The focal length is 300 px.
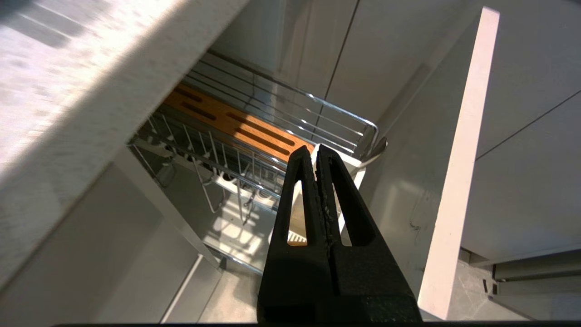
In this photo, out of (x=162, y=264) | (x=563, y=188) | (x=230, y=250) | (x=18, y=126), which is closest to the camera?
(x=18, y=126)

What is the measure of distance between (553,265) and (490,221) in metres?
0.172

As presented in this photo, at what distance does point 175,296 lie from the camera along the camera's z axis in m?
0.466

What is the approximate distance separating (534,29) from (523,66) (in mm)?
54

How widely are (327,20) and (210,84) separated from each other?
0.761 ft

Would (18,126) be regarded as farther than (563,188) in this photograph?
No

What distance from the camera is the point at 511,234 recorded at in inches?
28.72

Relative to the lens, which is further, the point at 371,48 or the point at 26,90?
the point at 371,48

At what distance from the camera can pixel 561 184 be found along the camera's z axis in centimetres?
54.1

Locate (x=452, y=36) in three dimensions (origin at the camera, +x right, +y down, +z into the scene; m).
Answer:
(0.216, -0.178, 0.397)

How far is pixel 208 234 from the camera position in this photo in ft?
2.393

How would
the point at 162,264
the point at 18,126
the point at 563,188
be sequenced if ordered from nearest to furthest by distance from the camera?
1. the point at 18,126
2. the point at 162,264
3. the point at 563,188

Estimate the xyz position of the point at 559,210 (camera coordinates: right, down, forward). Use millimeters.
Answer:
(545, 86, 600)

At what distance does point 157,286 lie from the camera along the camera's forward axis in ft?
1.226

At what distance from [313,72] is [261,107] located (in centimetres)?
11.6

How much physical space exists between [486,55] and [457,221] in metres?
0.161

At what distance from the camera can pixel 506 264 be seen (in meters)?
0.859

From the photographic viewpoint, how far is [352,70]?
505mm

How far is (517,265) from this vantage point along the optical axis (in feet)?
2.683

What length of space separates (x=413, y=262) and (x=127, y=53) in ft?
0.638

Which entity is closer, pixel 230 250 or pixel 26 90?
pixel 26 90

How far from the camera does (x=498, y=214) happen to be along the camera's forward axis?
0.689m

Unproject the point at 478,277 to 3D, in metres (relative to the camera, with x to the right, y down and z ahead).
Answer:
(0.574, 0.335, 0.907)
